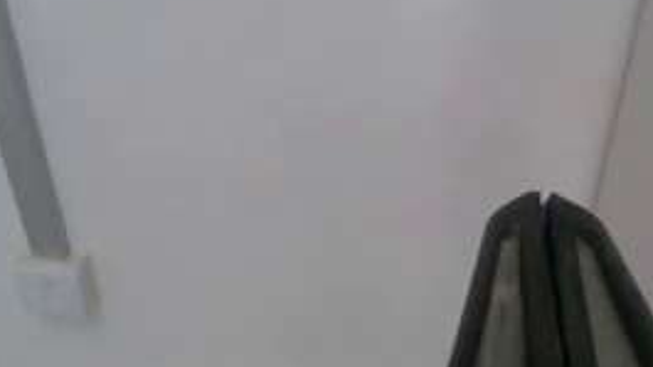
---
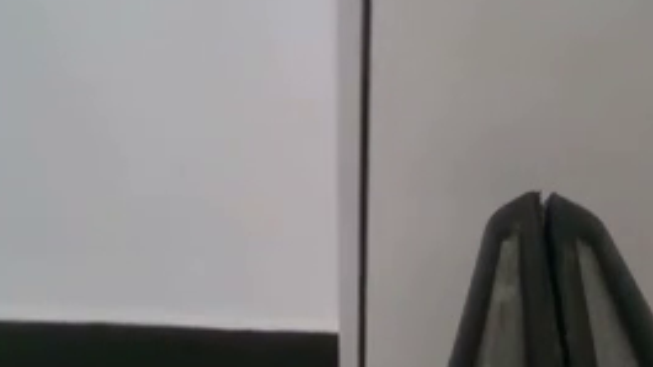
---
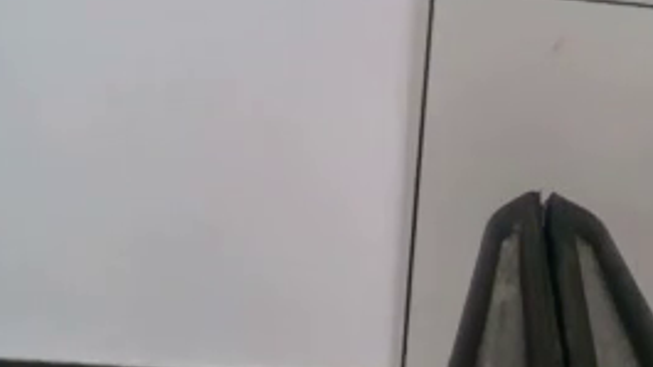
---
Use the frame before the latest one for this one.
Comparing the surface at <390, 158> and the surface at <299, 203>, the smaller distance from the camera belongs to the surface at <390, 158>.
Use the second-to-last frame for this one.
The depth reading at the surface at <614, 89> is 27.5 centimeters.
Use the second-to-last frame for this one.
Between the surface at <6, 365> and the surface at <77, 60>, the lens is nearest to the surface at <77, 60>.
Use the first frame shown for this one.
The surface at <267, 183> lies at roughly 78.8 centimeters from the camera.
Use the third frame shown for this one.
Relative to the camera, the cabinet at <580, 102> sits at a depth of 49.7 centimeters.
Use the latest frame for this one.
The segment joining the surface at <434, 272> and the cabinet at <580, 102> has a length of 16.4 centimeters.
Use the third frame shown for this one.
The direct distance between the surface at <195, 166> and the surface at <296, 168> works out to 10.5 centimeters.
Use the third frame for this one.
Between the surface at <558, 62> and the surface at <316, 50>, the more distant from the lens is the surface at <316, 50>.
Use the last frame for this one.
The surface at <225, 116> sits 84.6 centimeters from the camera.
